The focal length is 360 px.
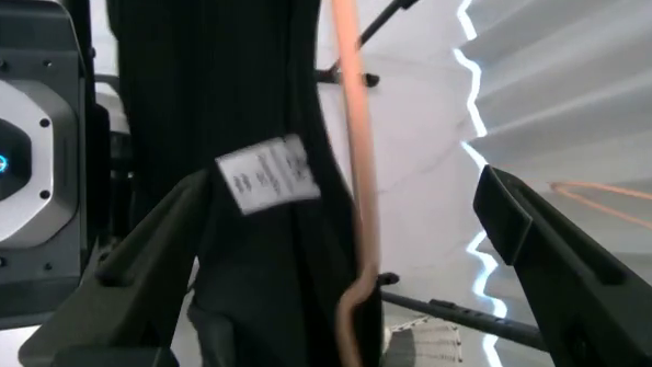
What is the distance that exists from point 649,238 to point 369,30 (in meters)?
0.888

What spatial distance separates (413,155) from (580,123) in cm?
51.4

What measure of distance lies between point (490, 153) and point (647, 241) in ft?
1.845

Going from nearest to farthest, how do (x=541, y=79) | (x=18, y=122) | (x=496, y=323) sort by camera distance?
(x=18, y=122) < (x=496, y=323) < (x=541, y=79)

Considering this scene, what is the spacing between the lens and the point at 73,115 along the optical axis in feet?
1.046

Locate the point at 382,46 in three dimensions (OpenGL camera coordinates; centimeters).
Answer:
(21.4, 51.6, -134.7)

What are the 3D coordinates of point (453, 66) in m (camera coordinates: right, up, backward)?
(0.513, 0.474, -1.447)

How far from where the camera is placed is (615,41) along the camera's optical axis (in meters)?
0.988

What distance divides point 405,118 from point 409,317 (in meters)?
0.773

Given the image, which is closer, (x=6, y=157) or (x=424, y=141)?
(x=6, y=157)

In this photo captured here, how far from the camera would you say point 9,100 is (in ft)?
0.973

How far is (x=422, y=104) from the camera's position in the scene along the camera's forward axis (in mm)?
1376

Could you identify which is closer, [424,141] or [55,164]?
[55,164]

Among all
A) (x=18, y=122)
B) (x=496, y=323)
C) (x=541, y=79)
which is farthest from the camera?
(x=541, y=79)

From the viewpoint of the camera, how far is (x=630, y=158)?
37.40 inches

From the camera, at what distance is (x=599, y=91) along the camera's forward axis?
3.356ft

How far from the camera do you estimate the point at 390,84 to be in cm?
133.8

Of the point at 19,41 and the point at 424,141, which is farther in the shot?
the point at 424,141

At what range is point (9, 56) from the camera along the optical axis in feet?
1.030

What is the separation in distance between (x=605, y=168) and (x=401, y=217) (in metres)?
0.607

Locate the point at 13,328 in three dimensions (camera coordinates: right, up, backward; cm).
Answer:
(-25.0, -11.6, -27.6)

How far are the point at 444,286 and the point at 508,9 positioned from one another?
3.378 feet

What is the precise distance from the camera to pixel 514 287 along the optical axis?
1221 mm
